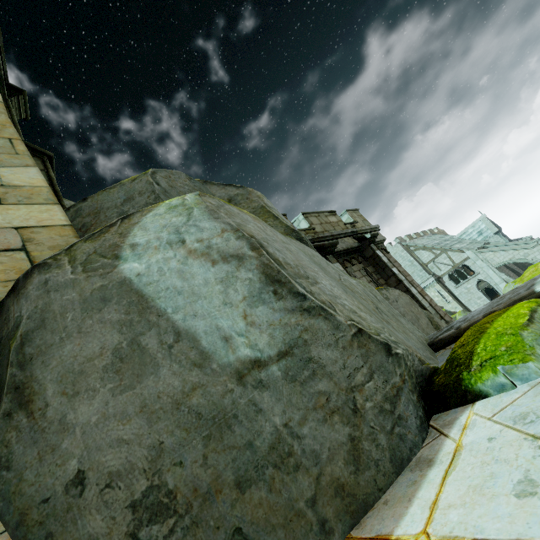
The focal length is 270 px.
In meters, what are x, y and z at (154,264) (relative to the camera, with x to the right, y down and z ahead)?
(-0.80, -0.04, 1.88)

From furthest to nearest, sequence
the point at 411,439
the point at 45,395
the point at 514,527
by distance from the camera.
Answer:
the point at 411,439 → the point at 45,395 → the point at 514,527

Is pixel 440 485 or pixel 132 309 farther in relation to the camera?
pixel 132 309

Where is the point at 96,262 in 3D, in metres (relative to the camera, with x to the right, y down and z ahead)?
(-1.22, -0.05, 1.90)

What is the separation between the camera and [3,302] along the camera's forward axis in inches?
76.7

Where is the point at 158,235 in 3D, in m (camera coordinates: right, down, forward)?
(-0.84, -0.26, 2.04)

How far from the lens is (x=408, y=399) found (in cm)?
186

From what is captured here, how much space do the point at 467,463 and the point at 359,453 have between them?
0.54 metres

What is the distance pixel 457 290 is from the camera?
35250 mm

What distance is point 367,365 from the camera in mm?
1857

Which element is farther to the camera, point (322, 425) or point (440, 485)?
point (322, 425)

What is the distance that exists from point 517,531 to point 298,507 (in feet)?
3.09

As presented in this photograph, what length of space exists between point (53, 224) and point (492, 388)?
155 inches

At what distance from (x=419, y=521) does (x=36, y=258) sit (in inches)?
126

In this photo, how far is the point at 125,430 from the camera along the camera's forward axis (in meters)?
1.49

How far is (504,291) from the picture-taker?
2783 centimetres

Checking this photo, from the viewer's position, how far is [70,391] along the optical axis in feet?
5.12

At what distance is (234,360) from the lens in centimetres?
164

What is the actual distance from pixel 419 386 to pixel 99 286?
101 inches

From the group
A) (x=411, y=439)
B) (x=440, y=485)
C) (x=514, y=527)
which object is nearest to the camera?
(x=514, y=527)

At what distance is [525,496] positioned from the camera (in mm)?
996

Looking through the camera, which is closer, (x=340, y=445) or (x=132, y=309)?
(x=340, y=445)

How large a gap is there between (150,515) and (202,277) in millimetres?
1301
